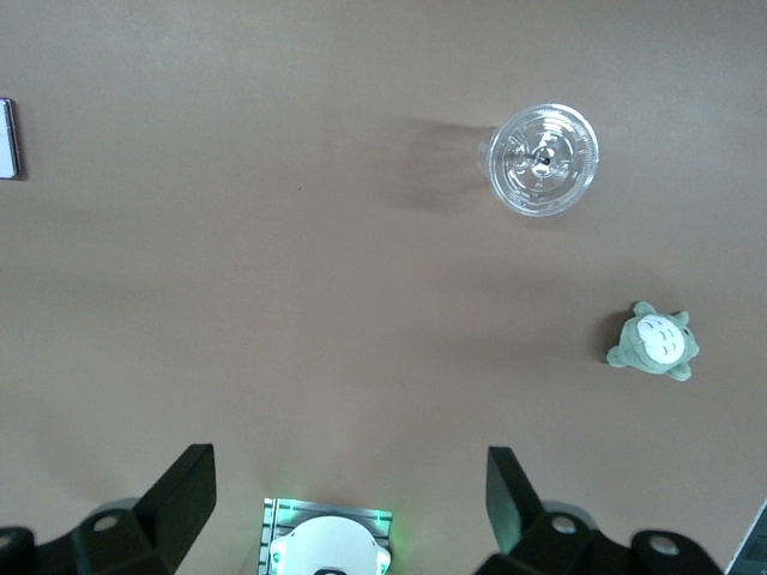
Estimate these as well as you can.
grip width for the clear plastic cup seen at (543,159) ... 99 mm
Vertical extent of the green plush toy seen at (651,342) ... 75 mm
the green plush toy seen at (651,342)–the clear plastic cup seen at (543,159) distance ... 293 mm
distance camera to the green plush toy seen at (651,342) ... 559 mm
